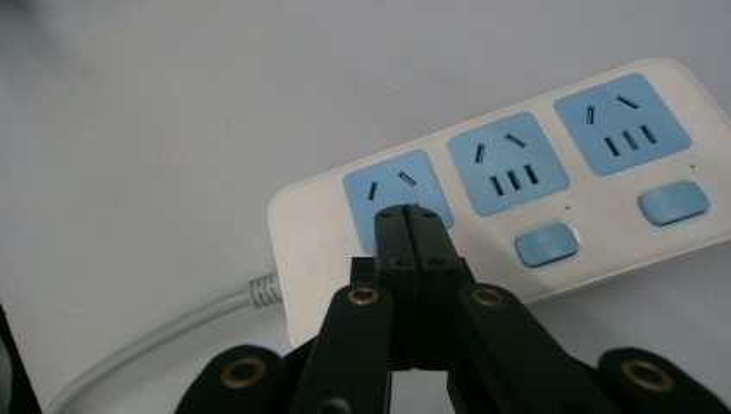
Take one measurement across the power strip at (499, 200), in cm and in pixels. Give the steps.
Physical size ≈ 6.8 cm
Edges: (473, 120), (532, 300)
Apparent size = √((532 - 473)² + (300 - 120)²) = 189 px
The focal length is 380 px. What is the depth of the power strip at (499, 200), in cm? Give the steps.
Distance from the camera = focal length · physical size / apparent size = 380 · 6.8 / 189 = 13.7 cm
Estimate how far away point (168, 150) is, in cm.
20.9
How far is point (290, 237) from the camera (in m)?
0.143
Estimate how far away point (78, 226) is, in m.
0.204
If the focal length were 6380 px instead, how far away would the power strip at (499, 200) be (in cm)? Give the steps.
Distance from the camera = focal length · physical size / apparent size = 6380 · 6.8 / 189 = 229.5 cm
